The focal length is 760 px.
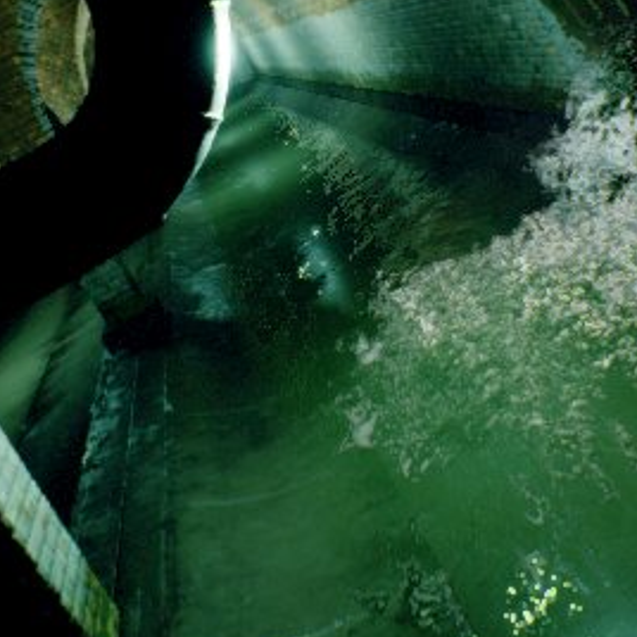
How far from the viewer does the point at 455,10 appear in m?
8.00

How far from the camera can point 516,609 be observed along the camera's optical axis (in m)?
3.88

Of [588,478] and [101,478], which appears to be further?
[101,478]

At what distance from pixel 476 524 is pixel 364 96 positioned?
35.9ft

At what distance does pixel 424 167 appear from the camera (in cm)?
974

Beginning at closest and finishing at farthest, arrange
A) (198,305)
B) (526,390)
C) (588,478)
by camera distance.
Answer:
(588,478), (526,390), (198,305)

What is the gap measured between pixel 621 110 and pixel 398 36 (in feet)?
18.2

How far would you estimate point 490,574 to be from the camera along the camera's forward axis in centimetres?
412

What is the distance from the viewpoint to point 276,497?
5160mm

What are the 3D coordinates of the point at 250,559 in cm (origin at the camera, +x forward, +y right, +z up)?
(463, -39, -130)

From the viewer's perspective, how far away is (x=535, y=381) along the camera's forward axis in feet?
17.1

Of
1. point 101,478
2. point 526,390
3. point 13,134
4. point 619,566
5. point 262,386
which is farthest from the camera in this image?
point 13,134

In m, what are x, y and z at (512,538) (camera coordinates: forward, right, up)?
(4.24, 0.99, -1.07)

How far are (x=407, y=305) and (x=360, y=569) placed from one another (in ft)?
10.2

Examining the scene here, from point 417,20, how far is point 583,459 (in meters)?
6.66

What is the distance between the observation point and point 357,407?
6.01 m

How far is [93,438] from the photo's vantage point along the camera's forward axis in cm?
662

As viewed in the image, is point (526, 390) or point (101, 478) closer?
point (526, 390)

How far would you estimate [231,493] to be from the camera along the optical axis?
5254 millimetres

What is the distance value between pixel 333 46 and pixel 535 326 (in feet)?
34.1

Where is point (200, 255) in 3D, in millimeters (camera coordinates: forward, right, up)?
(10937, -1700, 969)

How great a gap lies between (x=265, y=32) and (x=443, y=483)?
1968 cm
